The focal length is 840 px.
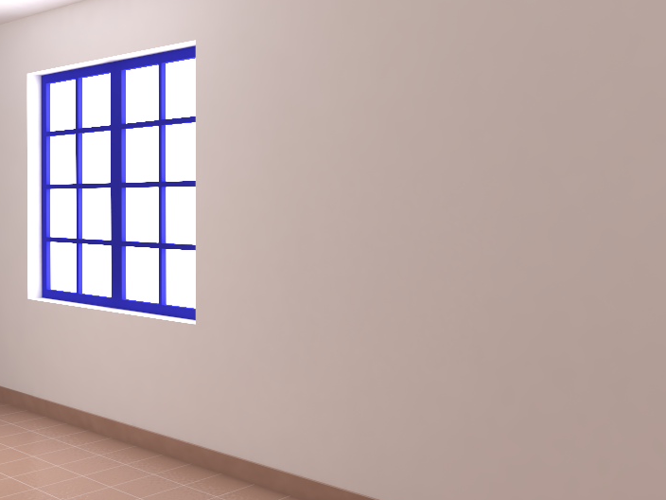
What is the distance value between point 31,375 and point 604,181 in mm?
4039

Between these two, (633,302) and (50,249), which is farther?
(50,249)

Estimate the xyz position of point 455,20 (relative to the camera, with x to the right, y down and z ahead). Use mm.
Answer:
(466, -873, 3147)

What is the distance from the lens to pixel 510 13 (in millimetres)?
2982

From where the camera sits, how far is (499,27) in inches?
119

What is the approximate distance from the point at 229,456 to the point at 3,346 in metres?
2.34

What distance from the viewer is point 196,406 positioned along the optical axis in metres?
4.32

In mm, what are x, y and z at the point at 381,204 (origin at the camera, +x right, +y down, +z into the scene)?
(200, -189, 3432)

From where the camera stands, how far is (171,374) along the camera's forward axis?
445cm

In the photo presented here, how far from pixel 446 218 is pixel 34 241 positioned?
10.7ft

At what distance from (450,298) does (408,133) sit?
680 millimetres

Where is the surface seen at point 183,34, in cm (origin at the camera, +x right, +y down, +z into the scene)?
(-76, -110, 429)

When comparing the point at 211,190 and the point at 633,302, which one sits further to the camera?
the point at 211,190

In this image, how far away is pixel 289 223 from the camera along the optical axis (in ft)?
12.5

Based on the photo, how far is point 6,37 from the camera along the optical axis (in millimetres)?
5571

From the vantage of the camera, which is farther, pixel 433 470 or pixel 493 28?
pixel 433 470

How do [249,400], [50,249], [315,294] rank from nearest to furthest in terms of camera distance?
[315,294], [249,400], [50,249]

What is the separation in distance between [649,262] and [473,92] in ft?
3.00

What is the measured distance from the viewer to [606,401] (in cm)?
279

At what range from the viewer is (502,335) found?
10.0 ft

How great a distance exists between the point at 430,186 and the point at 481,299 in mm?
487

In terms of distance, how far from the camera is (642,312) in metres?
2.69

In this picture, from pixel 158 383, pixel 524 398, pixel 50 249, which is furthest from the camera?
pixel 50 249
